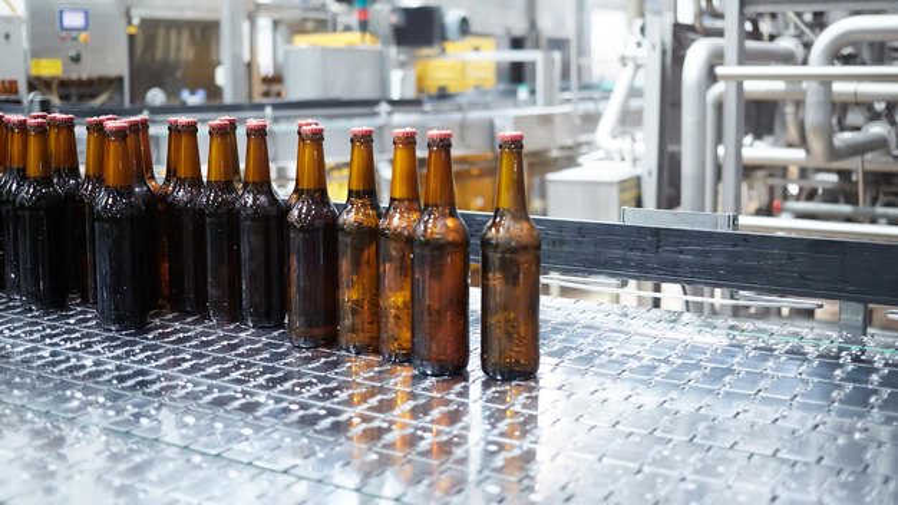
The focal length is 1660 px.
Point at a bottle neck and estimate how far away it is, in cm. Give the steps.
Pixel: (511, 181)
Opposite edges: (509, 147), (512, 211)
Size in pixels = sqrt((512 - 509)**2 + (211 - 147)**2) = 64 px
Actual size ~ 7.2 cm
Distance = focal length * actual size / size in pixels = 1660 * 7.2 / 64 = 186.8 cm
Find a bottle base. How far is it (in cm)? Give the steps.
Pixel: (509, 373)
Opposite edges: (484, 372), (535, 375)
Size in pixels = sqrt((535 - 484)**2 + (375 - 372)**2) = 51 px
Actual size ~ 5.9 cm
Distance = focal length * actual size / size in pixels = 1660 * 5.9 / 51 = 192.0 cm
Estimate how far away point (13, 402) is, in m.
1.844
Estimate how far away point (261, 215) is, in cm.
208.7
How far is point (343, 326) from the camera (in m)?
2.021
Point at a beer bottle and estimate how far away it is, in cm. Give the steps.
Pixel: (509, 276)
Opposite edges: (509, 132), (509, 379)
Size in pixels = 379 - 132 = 247 px
Actual size ~ 28.2 cm
Distance = focal length * actual size / size in pixels = 1660 * 28.2 / 247 = 189.5 cm
